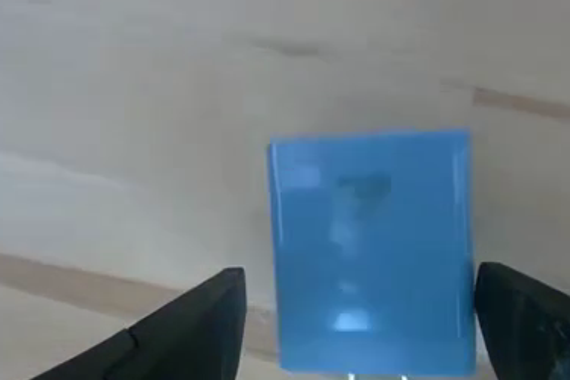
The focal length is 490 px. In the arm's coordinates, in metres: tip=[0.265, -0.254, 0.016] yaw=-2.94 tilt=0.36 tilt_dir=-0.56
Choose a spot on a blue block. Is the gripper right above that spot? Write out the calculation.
Blue block: at (370, 190)
Going straight down, the gripper lands at: (366, 288)
Error right in the image ≈ 0.003 m
Error up in the image ≈ 0.023 m
Image right, in the arm's axes = (cos(yaw), sin(yaw)) = (cos(-2.94), sin(-2.94)) = (-0.980, -0.200)
Image up, in the arm's axes = (-sin(yaw), cos(yaw)) = (0.200, -0.980)
Move = error right × image right + error up × image up = 0.003 × (-0.980, -0.200) + 0.023 × (0.200, -0.980) = (0.002, -0.023) m
Target = tip + move = (0.265, -0.254) + (0.002, -0.023) = (0.267, -0.277) m
Distance to move = √(0.002² + (-0.023)²) = 0.023 m
Lined up (within 0.02 m)? 0.023 ≥ 0.02, so no
